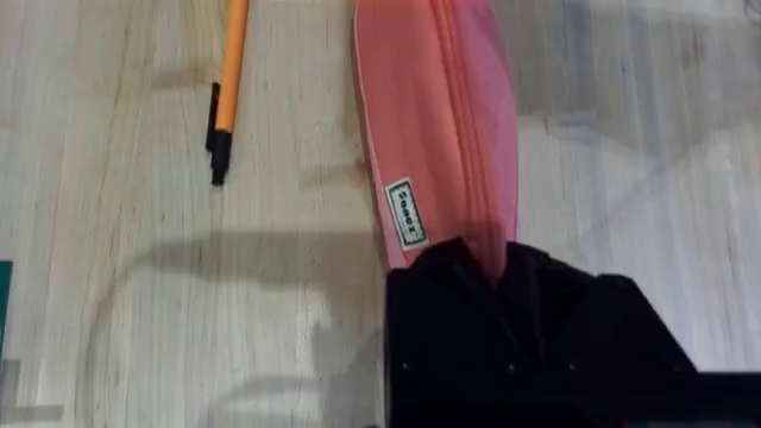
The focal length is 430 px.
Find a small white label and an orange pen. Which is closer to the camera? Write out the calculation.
Small white label: at (410, 230), depth: about 21.0 cm
Orange pen: at (222, 107), depth: about 25.9 cm
Comparison: 21.0 < 25.9
Closer to the camera: small white label
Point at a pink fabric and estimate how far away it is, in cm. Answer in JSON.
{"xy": [432, 61], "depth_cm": 19.1}
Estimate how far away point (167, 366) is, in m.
0.241
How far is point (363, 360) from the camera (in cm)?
25.5
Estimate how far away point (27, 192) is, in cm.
24.6
